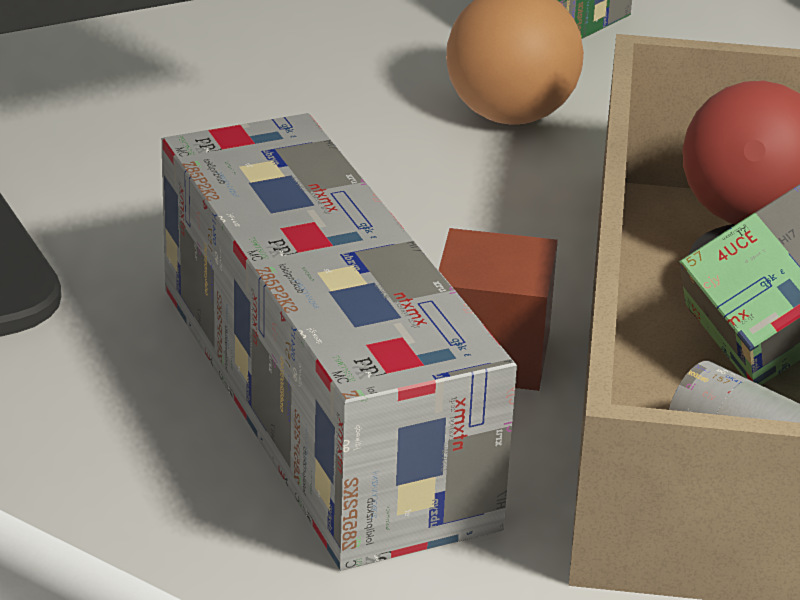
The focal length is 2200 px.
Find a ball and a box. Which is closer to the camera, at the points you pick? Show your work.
Ball: pixel (514, 58), depth ~ 103.5 cm
Box: pixel (337, 340), depth ~ 77.8 cm
Compare the depths: 77.8 < 103.5
Closer to the camera: box
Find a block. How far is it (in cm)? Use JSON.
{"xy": [506, 291], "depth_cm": 86.7}
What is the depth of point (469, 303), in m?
0.871
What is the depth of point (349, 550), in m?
0.784
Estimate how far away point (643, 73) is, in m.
0.997
